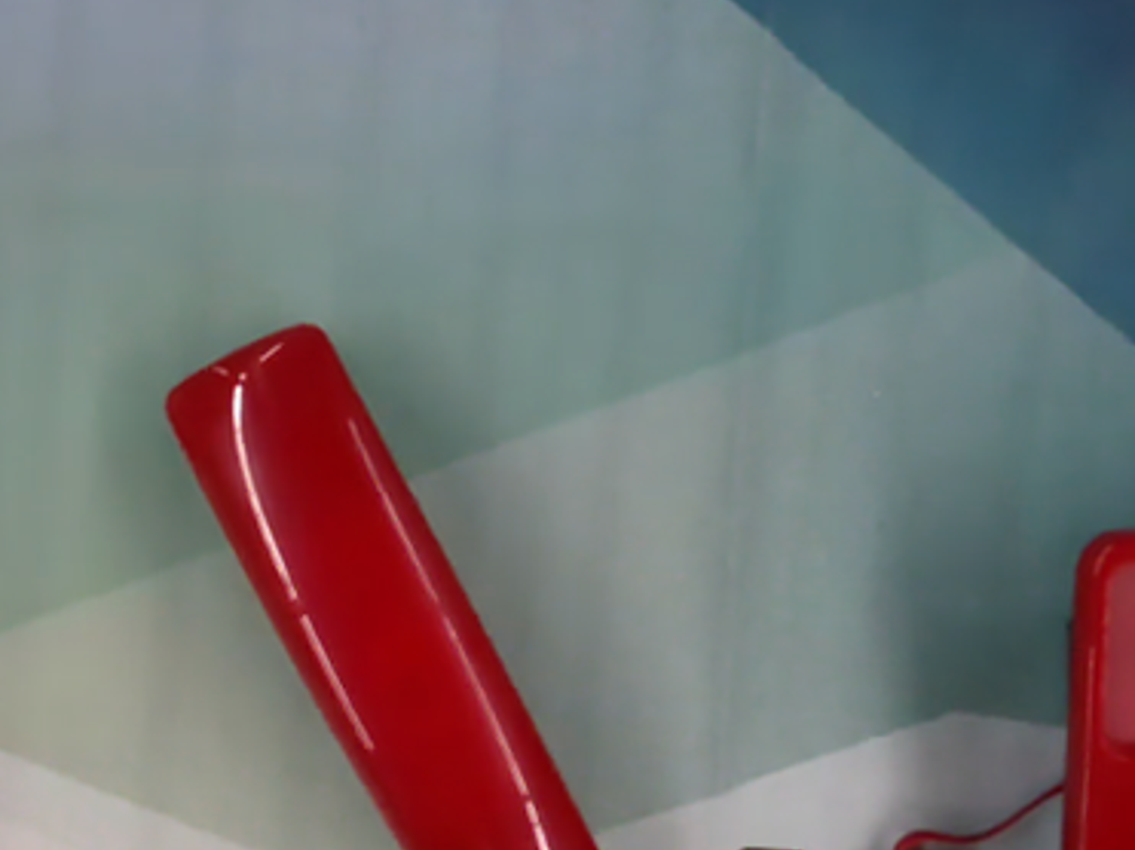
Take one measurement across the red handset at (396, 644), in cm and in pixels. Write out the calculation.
Physical size: about 4.7 cm
Opposite edges: (312, 690), (468, 606)
Size in pixels = sqrt((468 - 312)^2 + (690 - 606)^2) = 177 px
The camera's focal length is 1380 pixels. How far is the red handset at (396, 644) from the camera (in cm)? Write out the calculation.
Depth = focal length * physical size / size in pixels = 1380 * 4.7 / 177 = 36.6 cm
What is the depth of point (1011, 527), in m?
0.410
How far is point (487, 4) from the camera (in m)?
0.385
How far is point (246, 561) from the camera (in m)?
0.365
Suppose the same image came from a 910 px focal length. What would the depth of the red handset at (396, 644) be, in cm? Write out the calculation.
Depth = focal length * physical size / size in pixels = 910 * 4.7 / 177 = 24.2 cm
